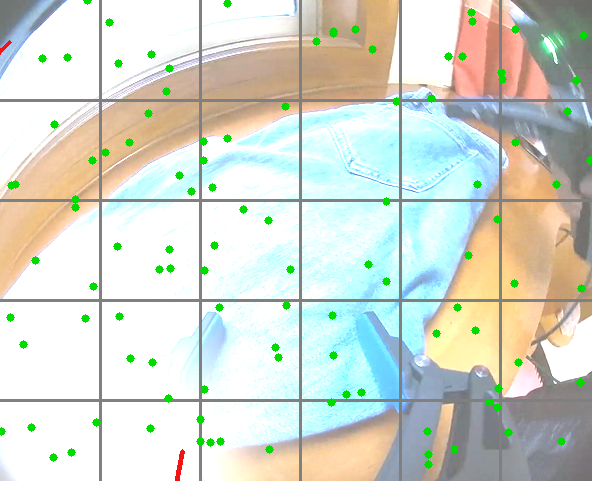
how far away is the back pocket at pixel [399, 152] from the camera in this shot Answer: approximately 177 mm
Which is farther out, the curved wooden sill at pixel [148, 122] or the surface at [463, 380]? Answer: the curved wooden sill at pixel [148, 122]
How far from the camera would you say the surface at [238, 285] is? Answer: approximately 127 mm
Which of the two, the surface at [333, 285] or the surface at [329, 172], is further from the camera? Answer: the surface at [329, 172]
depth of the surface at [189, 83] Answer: approximately 206 mm
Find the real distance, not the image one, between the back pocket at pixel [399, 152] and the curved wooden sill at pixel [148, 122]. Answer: approximately 292 mm
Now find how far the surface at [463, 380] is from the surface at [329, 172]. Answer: approximately 160 mm
